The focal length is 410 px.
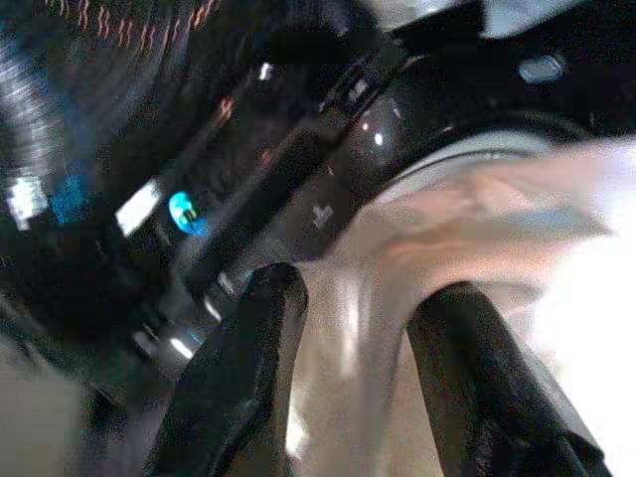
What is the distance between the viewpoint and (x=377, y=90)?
1.432ft

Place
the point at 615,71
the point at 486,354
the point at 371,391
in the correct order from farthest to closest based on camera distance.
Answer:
the point at 615,71 → the point at 371,391 → the point at 486,354

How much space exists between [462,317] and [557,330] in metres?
0.036

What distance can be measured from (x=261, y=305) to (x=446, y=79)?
0.393 m

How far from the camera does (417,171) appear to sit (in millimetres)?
478

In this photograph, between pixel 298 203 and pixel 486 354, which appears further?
pixel 298 203

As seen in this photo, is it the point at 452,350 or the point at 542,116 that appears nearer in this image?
the point at 452,350

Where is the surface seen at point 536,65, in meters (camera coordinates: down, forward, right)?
(-0.146, 0.337, 0.180)

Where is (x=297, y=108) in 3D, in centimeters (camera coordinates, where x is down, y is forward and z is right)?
(-13.4, 41.5, -2.5)

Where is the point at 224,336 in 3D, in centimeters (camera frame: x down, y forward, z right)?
(1.7, 7.1, -1.7)

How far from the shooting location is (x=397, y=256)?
0.297 ft

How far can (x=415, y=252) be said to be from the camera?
8.9 cm

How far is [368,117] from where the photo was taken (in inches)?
17.78

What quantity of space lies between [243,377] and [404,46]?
1.392ft

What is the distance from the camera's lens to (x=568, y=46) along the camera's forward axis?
0.304 metres

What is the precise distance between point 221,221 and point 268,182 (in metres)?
0.065

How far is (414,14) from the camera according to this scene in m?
0.397

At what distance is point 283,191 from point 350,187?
0.083m

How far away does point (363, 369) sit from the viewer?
9.0 cm

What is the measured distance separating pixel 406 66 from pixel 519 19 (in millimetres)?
122

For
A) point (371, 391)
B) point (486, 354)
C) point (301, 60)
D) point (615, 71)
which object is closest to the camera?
point (486, 354)

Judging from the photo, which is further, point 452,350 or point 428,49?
point 428,49

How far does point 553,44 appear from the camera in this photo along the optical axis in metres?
0.313
